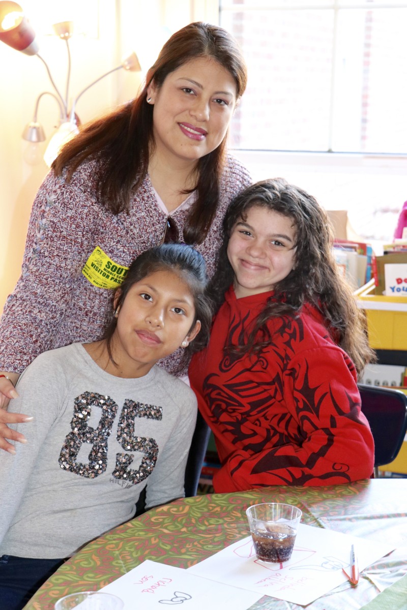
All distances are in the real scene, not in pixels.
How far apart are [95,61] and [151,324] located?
7.96 ft

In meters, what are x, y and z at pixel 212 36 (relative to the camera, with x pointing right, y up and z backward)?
(0.02, 0.61, -1.48)

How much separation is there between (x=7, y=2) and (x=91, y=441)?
1.84m

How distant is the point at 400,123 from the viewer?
133 inches

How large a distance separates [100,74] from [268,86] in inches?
35.3

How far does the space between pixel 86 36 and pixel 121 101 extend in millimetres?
537

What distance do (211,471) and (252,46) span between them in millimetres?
2273

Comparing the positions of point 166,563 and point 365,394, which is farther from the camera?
point 365,394

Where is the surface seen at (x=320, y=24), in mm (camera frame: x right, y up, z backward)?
(607, 1461, -3402)

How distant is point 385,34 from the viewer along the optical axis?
330 cm

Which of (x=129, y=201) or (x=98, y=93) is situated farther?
(x=98, y=93)

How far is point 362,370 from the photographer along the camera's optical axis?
1.72 metres

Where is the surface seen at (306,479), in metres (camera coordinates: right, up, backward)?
(0.20, -0.33, -1.26)

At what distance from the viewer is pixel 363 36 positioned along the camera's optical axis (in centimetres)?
335

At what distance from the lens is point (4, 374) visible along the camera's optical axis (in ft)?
4.50

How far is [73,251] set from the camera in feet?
4.83

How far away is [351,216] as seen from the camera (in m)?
3.37

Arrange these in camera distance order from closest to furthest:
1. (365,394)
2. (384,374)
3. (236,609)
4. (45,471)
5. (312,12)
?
(236,609) < (45,471) < (365,394) < (384,374) < (312,12)

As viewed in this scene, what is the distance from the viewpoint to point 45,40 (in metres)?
3.19

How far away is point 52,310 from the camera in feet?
4.82

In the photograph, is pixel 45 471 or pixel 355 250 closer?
pixel 45 471

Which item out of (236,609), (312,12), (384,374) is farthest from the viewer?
(312,12)

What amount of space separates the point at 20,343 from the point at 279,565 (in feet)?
2.49
